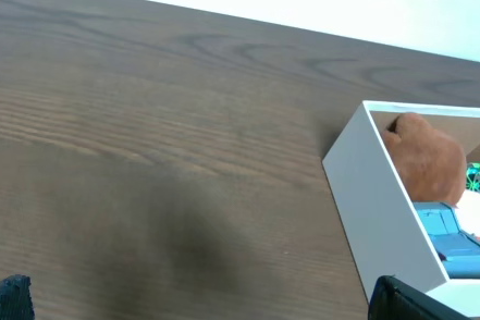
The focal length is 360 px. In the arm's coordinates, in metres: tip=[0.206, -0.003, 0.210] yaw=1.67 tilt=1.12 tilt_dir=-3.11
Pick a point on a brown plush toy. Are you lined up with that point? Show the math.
Brown plush toy: at (427, 154)
Where the gripper would land, going straight down: below the picture
Gap right in the picture ≈ 0.241 m
Gap up in the picture ≈ 0.188 m
Picture right, in the arm's axes = (cos(yaw), sin(yaw)) = (cos(1.67), sin(1.67)) = (-0.099, 0.995)
Picture up, in the arm's axes = (-sin(yaw), cos(yaw)) = (-0.995, -0.099)
Move = gap right * picture right + gap up * picture up = 0.241 * (-0.099, 0.995) + 0.188 * (-0.995, -0.099) = (-0.211, 0.221) m
Target = tip + move = (0.206, -0.003) + (-0.211, 0.221) = (-0.005, 0.218) m
Distance to move = sqrt((-0.211)^2 + 0.221^2) = 0.306 m
Lined up (within 0.02 m)? 0.306 >= 0.02, so no
